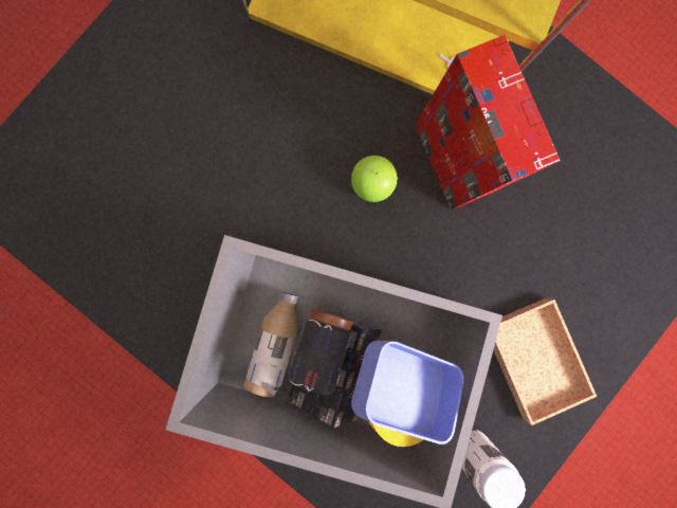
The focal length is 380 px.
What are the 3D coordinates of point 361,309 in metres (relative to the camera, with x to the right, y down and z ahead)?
(0.040, 0.097, 0.659)

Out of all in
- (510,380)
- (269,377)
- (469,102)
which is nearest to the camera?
(469,102)

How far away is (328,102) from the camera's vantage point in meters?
0.674

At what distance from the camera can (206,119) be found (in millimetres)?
668

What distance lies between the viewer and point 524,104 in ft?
1.475

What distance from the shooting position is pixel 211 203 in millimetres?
663

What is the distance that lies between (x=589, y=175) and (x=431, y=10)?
41.0 centimetres

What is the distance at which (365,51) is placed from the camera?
0.664 meters

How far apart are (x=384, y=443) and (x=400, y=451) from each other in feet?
0.086

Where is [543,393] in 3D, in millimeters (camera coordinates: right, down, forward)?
(359, 244, 660)

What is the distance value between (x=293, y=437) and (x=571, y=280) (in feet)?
1.778

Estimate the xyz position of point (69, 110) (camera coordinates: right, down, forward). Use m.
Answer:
(-0.475, -0.253, 0.664)

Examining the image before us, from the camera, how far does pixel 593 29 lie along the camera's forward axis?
138.2 cm

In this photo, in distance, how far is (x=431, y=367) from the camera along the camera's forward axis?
53.5cm

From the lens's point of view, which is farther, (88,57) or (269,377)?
(88,57)

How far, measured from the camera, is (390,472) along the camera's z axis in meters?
0.511

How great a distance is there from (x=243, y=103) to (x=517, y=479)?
73.2cm

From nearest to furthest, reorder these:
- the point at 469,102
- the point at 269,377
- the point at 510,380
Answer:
the point at 469,102
the point at 269,377
the point at 510,380

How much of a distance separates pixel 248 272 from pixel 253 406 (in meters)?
0.214

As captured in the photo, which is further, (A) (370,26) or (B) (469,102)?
(A) (370,26)

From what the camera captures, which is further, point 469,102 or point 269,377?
point 269,377

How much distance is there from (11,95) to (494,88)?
1642 mm

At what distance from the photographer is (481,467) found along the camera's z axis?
543 millimetres
